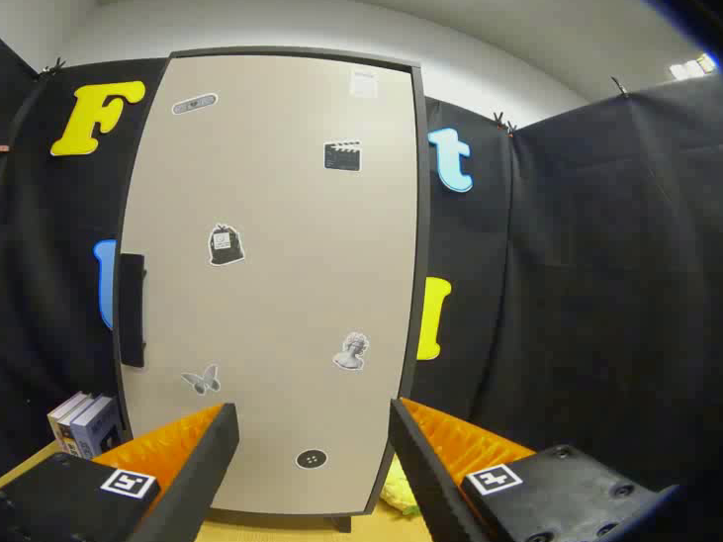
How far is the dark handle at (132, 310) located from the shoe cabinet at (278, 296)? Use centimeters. roughly 18.9 cm
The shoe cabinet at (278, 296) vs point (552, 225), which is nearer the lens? the shoe cabinet at (278, 296)
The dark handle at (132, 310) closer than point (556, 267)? yes
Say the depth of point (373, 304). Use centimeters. roughly 39.5 cm
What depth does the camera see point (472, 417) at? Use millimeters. roughly 1163 mm
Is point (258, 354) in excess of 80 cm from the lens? no
